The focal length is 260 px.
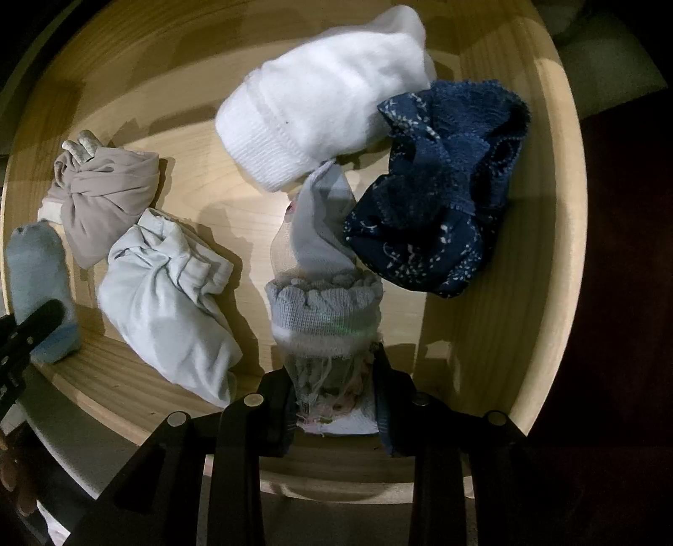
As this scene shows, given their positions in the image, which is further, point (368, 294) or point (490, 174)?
point (368, 294)

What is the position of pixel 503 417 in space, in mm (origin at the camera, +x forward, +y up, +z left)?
(61, -42, -53)

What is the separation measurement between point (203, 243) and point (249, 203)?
0.106 feet

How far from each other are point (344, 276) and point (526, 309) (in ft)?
0.213

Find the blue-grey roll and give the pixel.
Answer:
[38,277]

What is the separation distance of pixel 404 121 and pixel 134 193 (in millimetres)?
138

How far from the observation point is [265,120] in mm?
78

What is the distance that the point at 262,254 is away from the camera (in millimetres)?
126

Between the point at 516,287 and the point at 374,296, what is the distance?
0.172 ft

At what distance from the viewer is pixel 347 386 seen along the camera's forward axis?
0.283 feet

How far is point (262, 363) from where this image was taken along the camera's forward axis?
0.457ft

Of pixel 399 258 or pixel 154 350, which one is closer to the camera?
pixel 399 258

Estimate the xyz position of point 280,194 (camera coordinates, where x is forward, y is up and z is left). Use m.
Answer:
(0.119, 0.044, 0.026)

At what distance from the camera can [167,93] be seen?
110 millimetres

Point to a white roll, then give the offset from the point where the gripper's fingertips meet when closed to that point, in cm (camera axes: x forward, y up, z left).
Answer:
[324, 109], offset (-5.5, 9.7, 0.5)

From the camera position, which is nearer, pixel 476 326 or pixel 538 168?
pixel 538 168

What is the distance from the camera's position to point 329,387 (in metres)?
0.086

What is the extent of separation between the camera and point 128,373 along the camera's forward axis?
0.122 meters

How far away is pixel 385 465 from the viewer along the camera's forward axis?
0.082 metres
